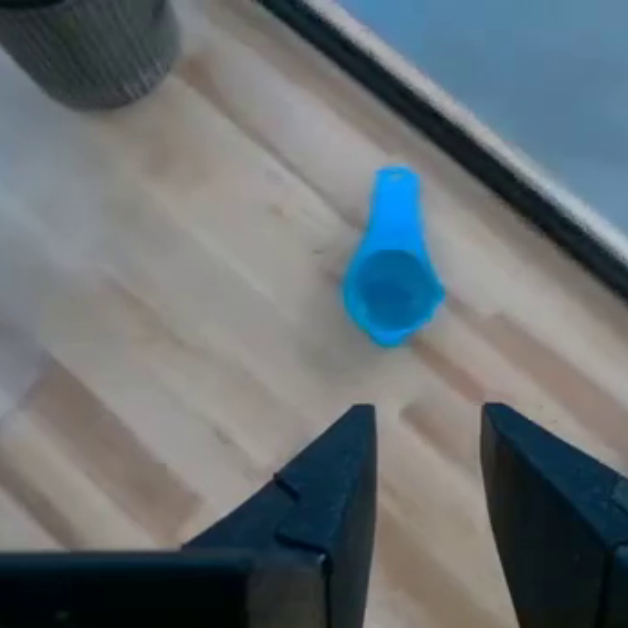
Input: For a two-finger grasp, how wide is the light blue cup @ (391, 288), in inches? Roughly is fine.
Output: 2
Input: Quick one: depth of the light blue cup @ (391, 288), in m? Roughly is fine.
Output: 0.43
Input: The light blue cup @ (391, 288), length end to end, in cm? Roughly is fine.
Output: 11
